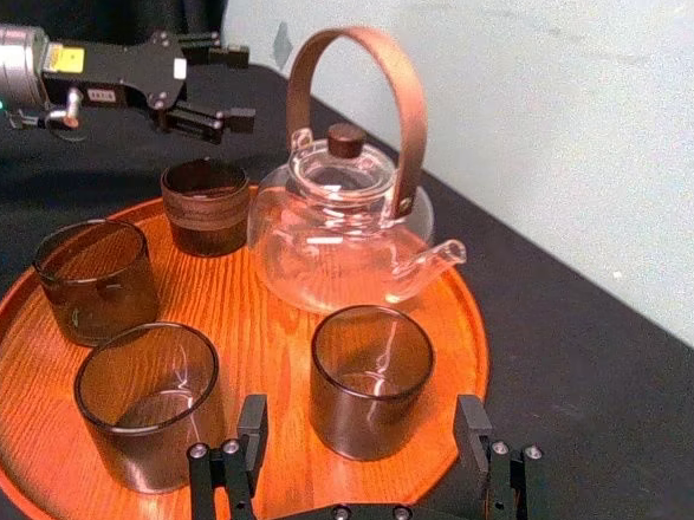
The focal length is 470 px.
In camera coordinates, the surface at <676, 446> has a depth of 283 mm.
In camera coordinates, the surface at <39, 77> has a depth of 325 mm.
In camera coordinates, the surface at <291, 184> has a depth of 329 mm.
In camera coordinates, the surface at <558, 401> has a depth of 303 mm.
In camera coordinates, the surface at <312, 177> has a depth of 321 mm.
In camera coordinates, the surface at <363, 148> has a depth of 320 mm.
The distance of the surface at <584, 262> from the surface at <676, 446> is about 180 mm.
